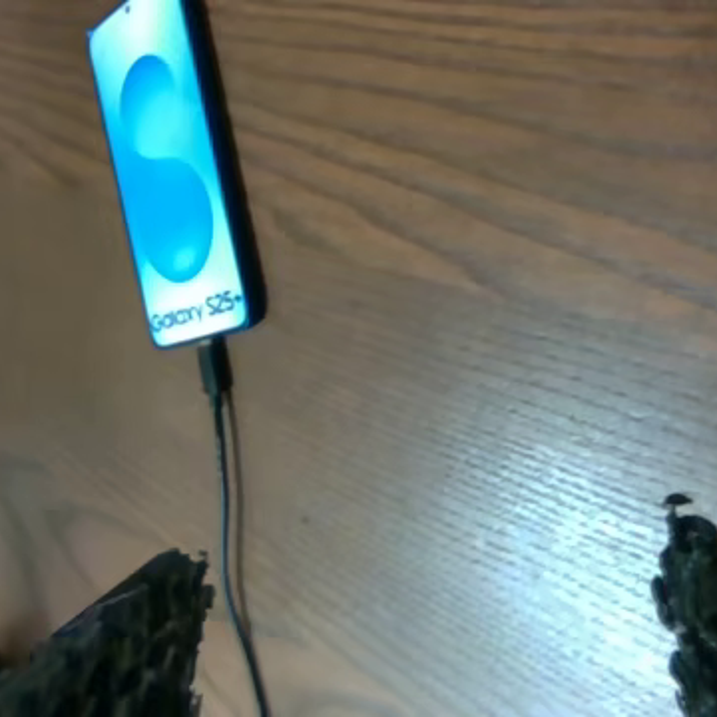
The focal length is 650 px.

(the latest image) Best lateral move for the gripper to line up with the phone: left.
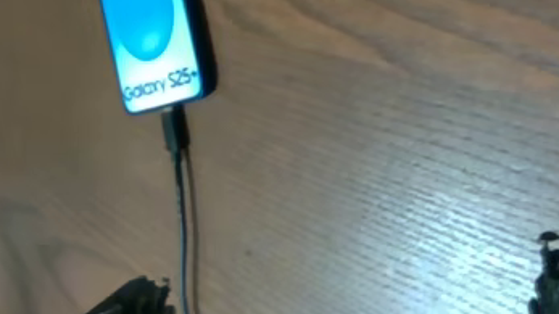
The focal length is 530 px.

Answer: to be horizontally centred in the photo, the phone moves right.
